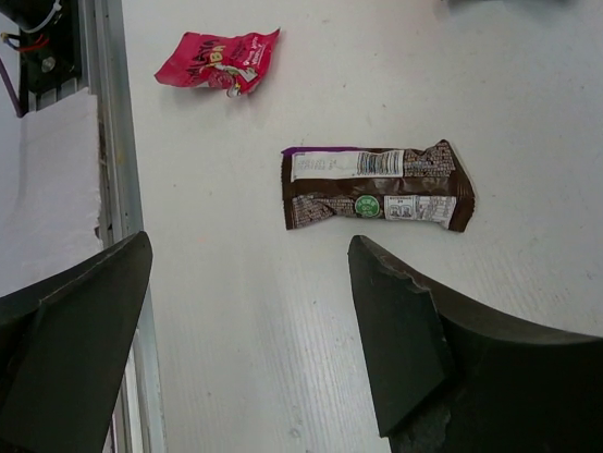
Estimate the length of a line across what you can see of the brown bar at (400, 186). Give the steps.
Real span ≈ 13.0 cm
Edge pixels: (282, 186), (470, 186)
Span in the image = 470 - 282 = 188 px
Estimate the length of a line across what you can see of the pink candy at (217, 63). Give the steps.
Real span ≈ 9.7 cm
Edge pixels: (162, 65), (270, 62)
Span in the image = √((270 - 162)² + (65 - 62)²) = 108 px
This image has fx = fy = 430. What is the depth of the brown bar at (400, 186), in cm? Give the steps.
Distance from the camera = focal length · real span / span in the image = 430 · 13.0 / 188 = 29.7 cm
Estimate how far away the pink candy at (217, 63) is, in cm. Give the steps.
Distance from the camera = focal length · real span / span in the image = 430 · 9.7 / 108 = 38.6 cm
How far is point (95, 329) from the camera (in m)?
0.10
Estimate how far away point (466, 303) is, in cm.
8.7
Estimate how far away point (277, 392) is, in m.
0.29
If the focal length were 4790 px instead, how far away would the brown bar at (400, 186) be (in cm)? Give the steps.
Distance from the camera = focal length · real span / span in the image = 4790 · 13.0 / 188 = 331.2 cm
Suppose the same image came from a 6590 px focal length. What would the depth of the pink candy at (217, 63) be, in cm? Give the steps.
Distance from the camera = focal length · real span / span in the image = 6590 · 9.7 / 108 = 591.9 cm
